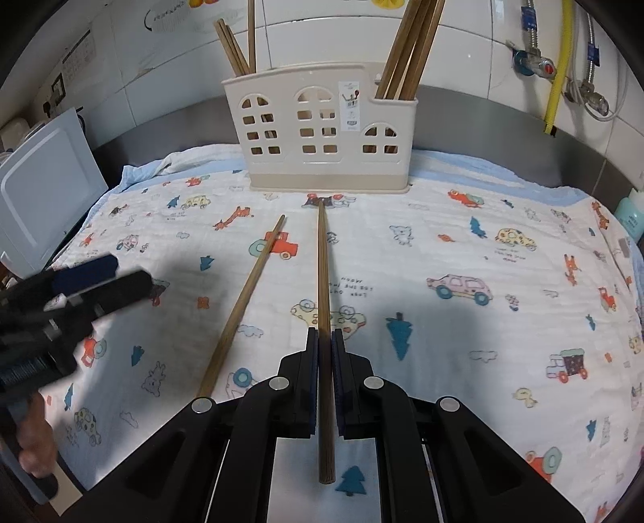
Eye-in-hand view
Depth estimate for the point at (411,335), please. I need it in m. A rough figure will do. 0.15 metres from the camera.
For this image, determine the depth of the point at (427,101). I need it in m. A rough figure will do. Approximately 0.26 metres.
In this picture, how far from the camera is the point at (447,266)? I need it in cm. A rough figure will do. Around 19 centimetres.
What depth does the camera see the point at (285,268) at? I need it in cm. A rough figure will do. 20 centimetres or so.
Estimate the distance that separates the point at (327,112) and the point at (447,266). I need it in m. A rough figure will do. Roughly 0.18 metres in a straight line.
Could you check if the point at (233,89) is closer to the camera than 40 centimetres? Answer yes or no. yes
